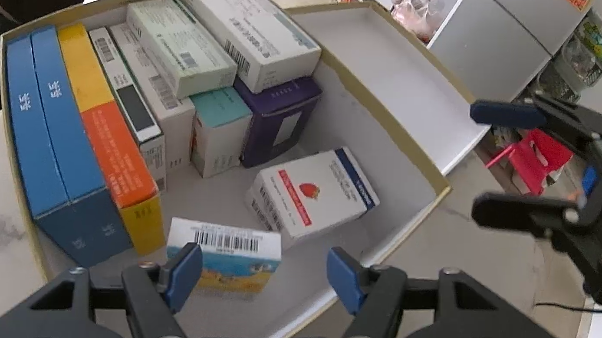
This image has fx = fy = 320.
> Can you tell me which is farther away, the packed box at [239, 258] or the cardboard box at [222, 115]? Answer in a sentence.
Comparing the cardboard box at [222, 115] and the packed box at [239, 258], the more distant object is the cardboard box.
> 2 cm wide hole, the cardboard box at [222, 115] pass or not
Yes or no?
no
